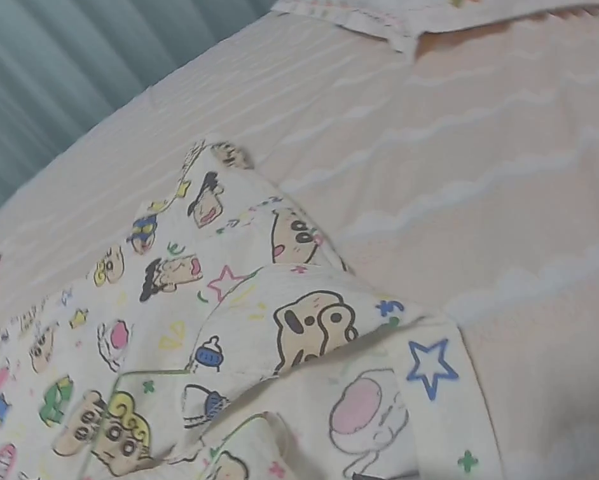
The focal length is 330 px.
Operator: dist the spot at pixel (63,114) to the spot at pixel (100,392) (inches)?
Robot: Roughly 63.5 inches.
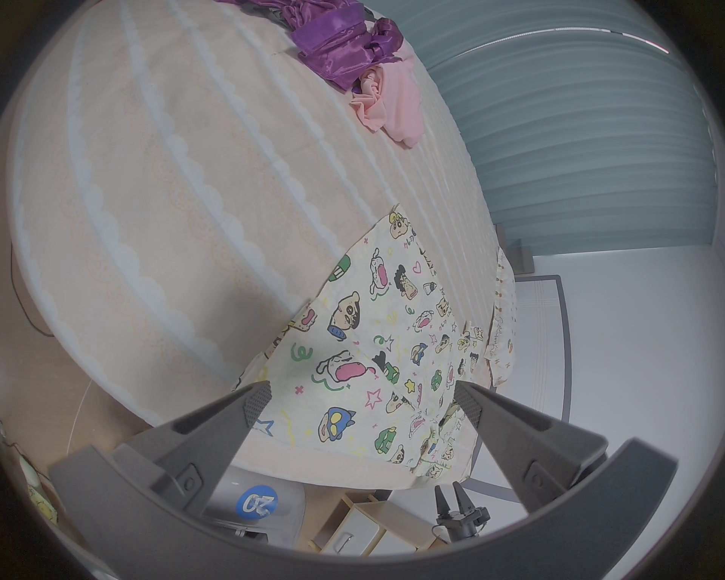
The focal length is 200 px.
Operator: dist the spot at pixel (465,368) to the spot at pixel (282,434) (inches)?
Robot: Roughly 20.2 inches.
